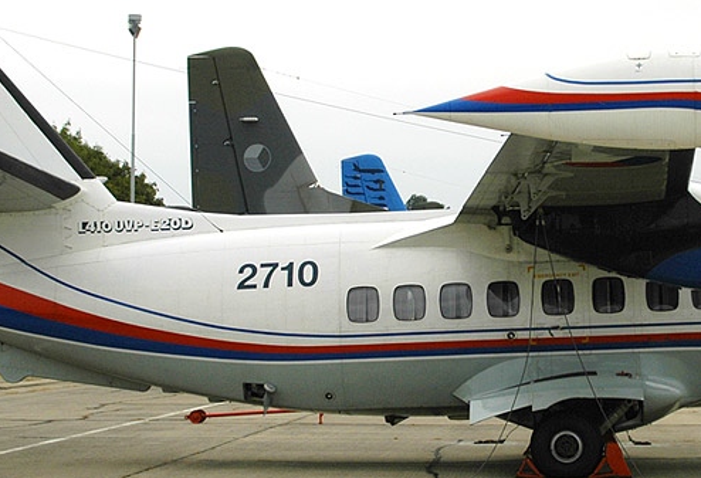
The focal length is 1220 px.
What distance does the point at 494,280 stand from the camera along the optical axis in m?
14.5

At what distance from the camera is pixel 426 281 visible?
14659mm

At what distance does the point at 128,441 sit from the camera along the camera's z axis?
1842 cm

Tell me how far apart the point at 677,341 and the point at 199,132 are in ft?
39.2

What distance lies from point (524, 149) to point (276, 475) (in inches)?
192

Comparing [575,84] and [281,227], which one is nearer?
[575,84]

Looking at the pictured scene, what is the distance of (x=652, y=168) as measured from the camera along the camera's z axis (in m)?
12.8

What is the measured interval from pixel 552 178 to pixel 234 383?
15.8ft

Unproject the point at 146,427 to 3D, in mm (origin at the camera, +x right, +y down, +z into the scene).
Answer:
(-3459, 3227, 21143)

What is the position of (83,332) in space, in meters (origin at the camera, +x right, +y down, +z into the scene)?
(-3.28, 1.15, 15.31)

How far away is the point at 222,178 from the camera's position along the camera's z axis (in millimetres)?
23545

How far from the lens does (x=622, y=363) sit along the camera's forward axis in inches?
552

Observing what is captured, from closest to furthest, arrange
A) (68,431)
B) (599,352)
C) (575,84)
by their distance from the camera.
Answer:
(575,84)
(599,352)
(68,431)

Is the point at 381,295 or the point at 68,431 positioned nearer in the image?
the point at 381,295

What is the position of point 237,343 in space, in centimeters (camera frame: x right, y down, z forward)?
(-136, 128, 1499)

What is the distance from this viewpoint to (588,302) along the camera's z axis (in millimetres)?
14176

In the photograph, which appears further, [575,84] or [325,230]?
[325,230]

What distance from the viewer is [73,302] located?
15304 mm

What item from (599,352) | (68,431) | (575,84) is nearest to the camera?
(575,84)

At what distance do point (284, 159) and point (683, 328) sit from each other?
1120 cm

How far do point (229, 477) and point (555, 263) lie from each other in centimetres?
455

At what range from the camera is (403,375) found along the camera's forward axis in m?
14.6

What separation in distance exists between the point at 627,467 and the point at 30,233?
7.85m
